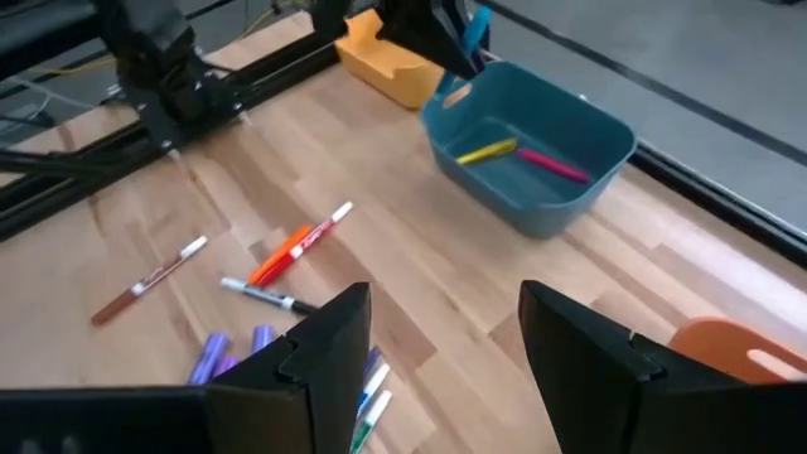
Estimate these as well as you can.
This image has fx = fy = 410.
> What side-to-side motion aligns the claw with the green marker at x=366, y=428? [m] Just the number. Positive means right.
-0.049
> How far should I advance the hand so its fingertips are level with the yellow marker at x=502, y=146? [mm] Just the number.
410
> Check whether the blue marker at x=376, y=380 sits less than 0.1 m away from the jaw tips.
No
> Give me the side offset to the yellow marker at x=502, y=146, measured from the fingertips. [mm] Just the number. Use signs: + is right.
101
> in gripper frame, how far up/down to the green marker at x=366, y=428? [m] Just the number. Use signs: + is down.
0.225
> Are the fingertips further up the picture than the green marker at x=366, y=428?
Yes
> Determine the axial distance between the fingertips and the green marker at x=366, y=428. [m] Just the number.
0.168
